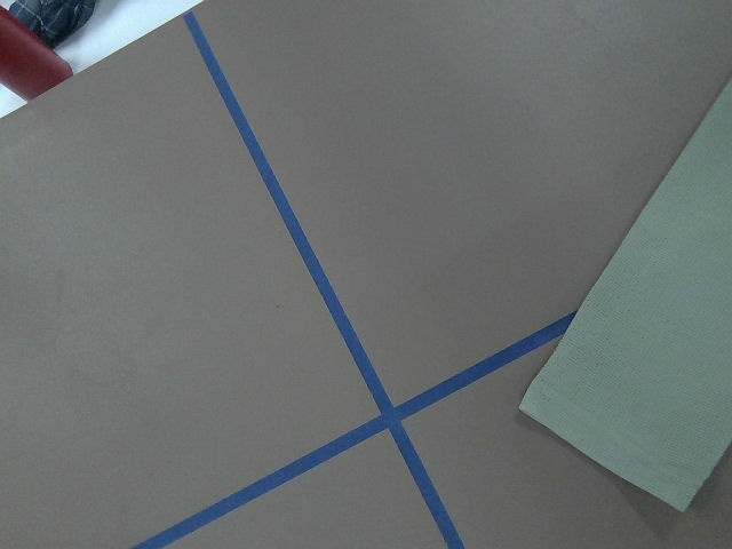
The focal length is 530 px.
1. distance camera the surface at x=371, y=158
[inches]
16.7 in
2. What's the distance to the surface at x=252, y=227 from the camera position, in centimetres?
42.6 cm
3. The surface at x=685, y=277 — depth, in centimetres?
36.9 cm
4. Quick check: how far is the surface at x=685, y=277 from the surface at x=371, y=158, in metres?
0.244 m
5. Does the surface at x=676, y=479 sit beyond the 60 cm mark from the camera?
no
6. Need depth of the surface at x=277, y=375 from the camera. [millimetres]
396 mm
